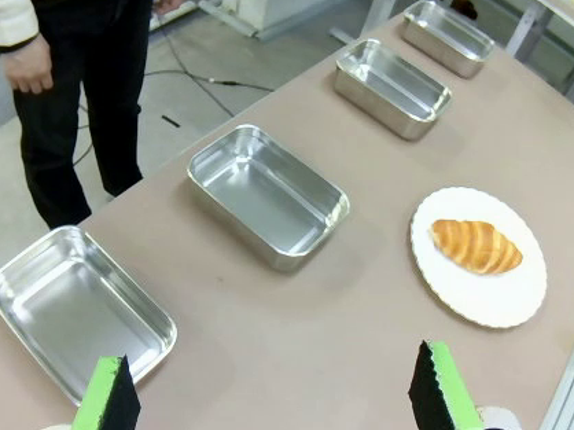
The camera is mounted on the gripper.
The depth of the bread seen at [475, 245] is 63.6 centimetres.
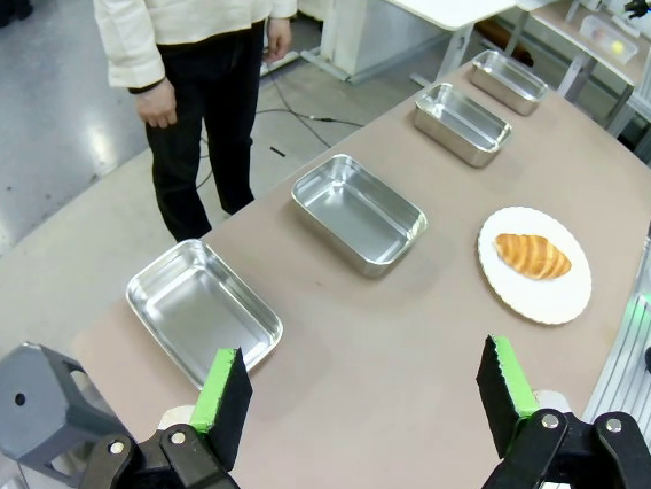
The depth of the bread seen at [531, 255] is 60.4 centimetres.
